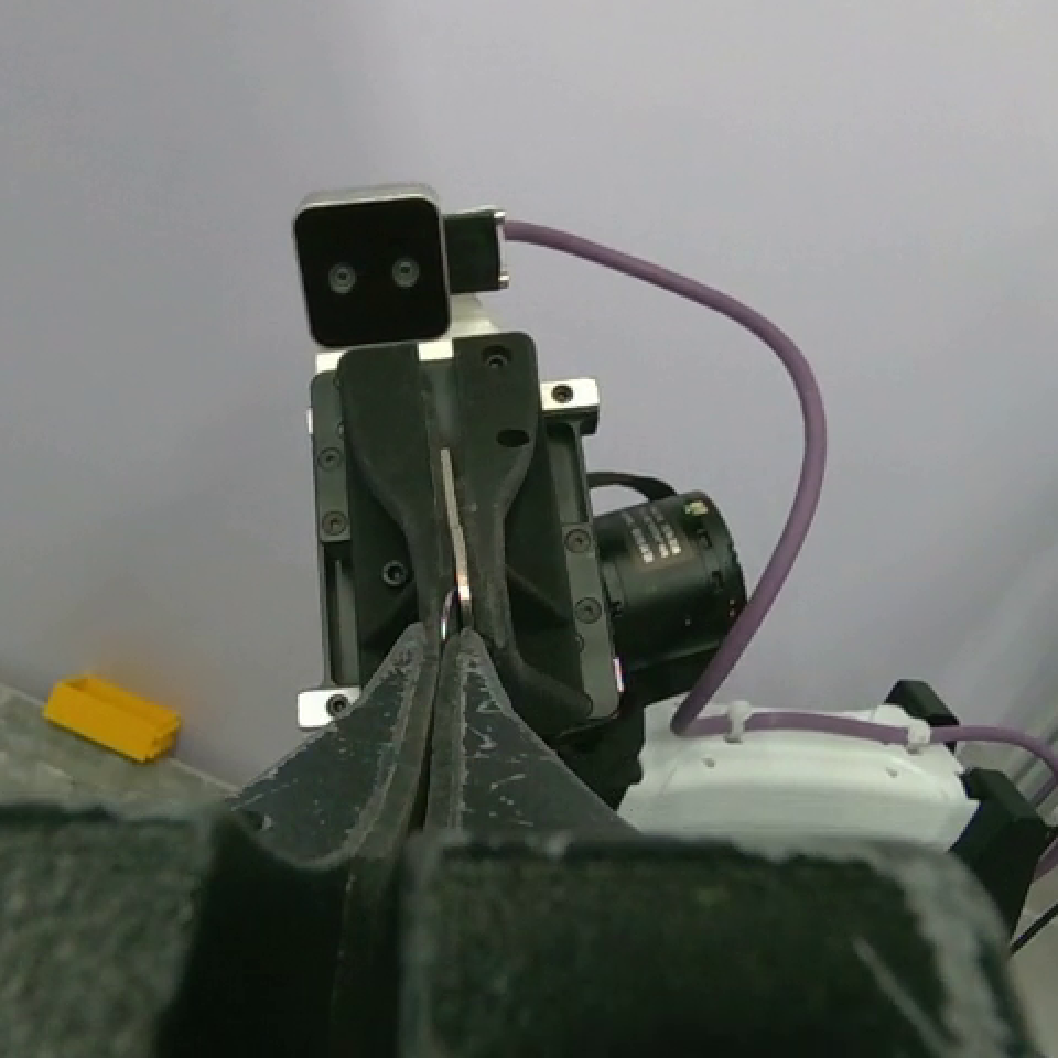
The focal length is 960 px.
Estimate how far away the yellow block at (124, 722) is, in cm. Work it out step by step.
True size: about 11.5 cm
Opposite edges: (52, 689), (173, 744)
Size in pixels = sqrt((173 - 52)^2 + (744 - 689)^2) = 133 px
Depth = focal length * true size / size in pixels = 960 * 11.5 / 133 = 83.0 cm
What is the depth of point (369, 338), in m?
0.278
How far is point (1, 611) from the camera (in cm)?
85.9
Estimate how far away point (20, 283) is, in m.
0.726
